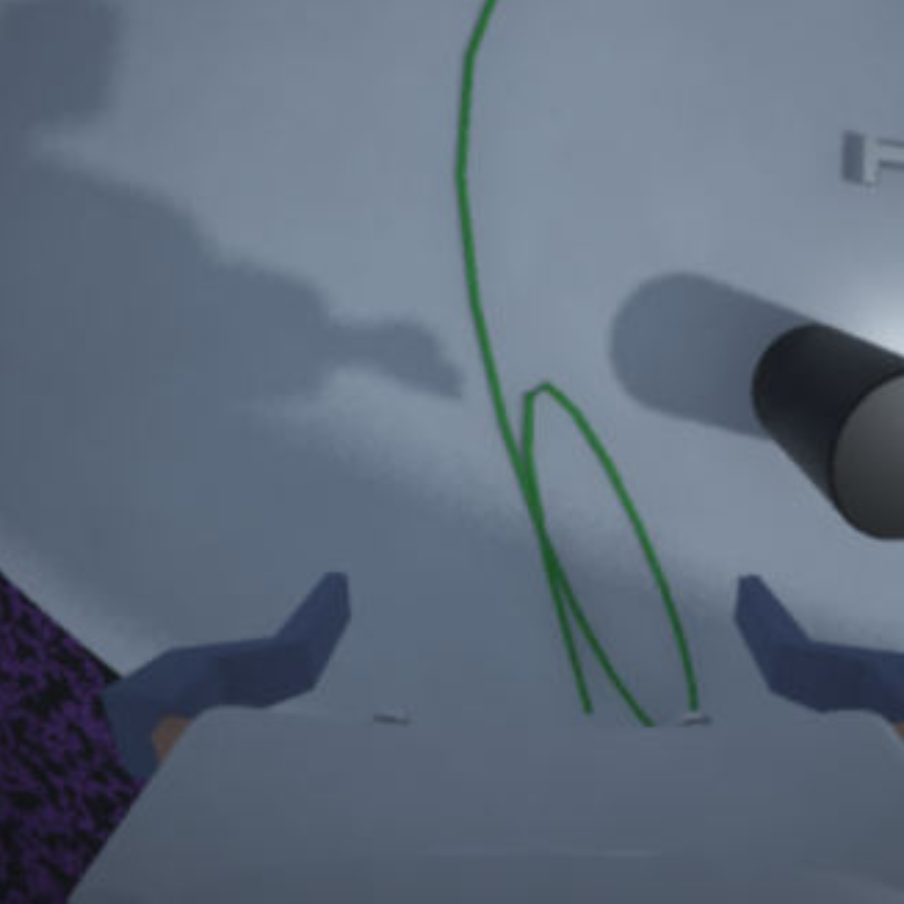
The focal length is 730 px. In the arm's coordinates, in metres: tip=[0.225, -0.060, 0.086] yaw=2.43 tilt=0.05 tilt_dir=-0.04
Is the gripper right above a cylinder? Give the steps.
Cylinder: at (869, 429)
Where the gripper would land: (557, 437)
Error right in the image ≈ 0.074 m
Error up in the image ≈ 0.026 m
Image right, in the arm's axes = (cos(yaw), sin(yaw)) = (cos(2.43), sin(2.43)) = (-0.757, 0.653)
Image up, in the arm's axes = (-sin(yaw), cos(yaw)) = (-0.653, -0.757)
Move = error right * image right + error up * image up = 0.074 * (-0.757, 0.653) + 0.026 * (-0.653, -0.757) = (-0.073, 0.029) m
Goal = tip + move = (0.225, -0.060) + (-0.073, 0.029) = (0.152, -0.031) m
Length of the move = sqrt((-0.073)^2 + 0.029^2) = 0.079 m
Lined up (within 0.02 m)? 0.079 >= 0.02, so no
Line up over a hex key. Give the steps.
Hex key: at (894, 156)
Where the gripper would land: (557, 437)
Error right in the image ≈ 0.110 m
Error up in the image ≈ 0.098 m
Image right, in the arm's axes = (cos(yaw), sin(yaw)) = (cos(2.43), sin(2.43)) = (-0.757, 0.653)
Image up, in the arm's axes = (-sin(yaw), cos(yaw)) = (-0.653, -0.757)
Move = error right * image right + error up * image up = 0.110 * (-0.757, 0.653) + 0.098 * (-0.653, -0.757) = (-0.147, -0.002) m
Goal = tip + move = (0.225, -0.060) + (-0.147, -0.002) = (0.078, -0.062) m
Length of the move = sqrt((-0.147)^2 + (-0.002)^2) = 0.147 m
Lined up before moving (within 0.02 m)? 0.147 >= 0.02, so no
